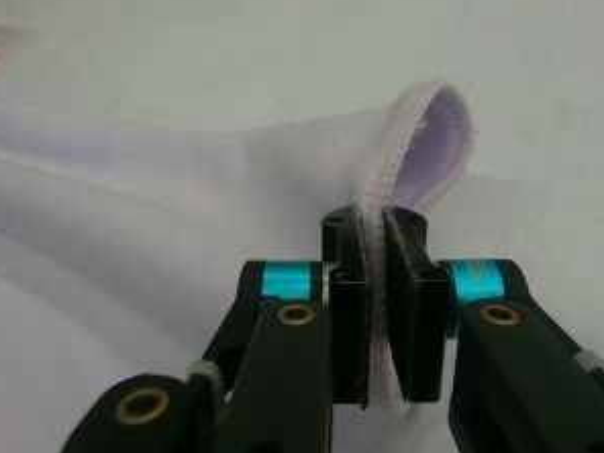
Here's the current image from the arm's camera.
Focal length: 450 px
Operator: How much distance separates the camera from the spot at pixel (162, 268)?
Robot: Depth: 7 in.
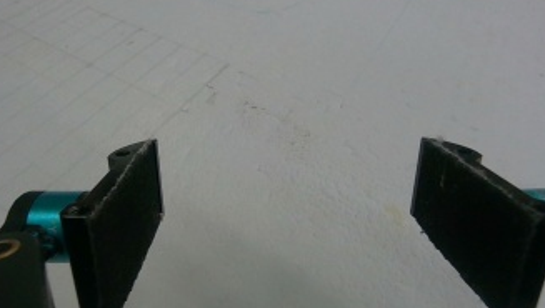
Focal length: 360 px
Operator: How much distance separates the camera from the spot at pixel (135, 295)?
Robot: Depth: 6 in.
